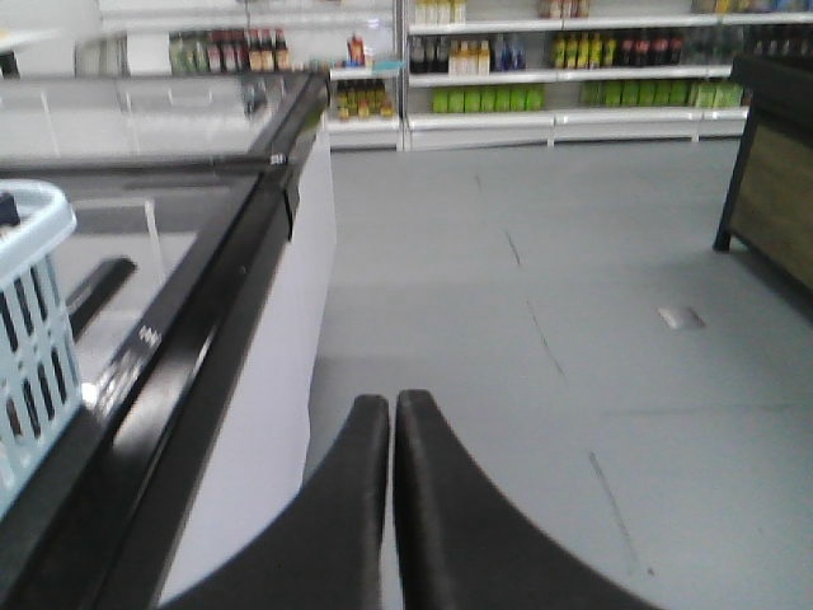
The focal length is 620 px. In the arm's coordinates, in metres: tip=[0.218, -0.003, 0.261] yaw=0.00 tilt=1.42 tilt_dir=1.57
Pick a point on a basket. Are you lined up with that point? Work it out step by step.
Basket: pixel (32, 318)
Where the gripper would land if lowered vertically: below the image
Error right in the image ≈ -0.199 m
Error up in the image ≈ 0.210 m
Image right, in the arm's axes = (cos(yaw), sin(yaw)) = (cos(0.00), sin(0.00)) = (1.000, 0.000)
Image up, in the arm's axes = (-sin(yaw), cos(yaw)) = (0.000, 1.000)
Move = error right × image right + error up × image up = -0.199 × (1.000, 0.000) + 0.210 × (0.000, 1.000) = (-0.199, 0.210) m
Goal = tip + move = (0.218, -0.003) + (-0.199, 0.210) = (0.019, 0.207) m
Distance to move = √((-0.199)² + 0.210²) = 0.289 m
Lined up (within 0.02 m)? 0.289 ≥ 0.02, so no
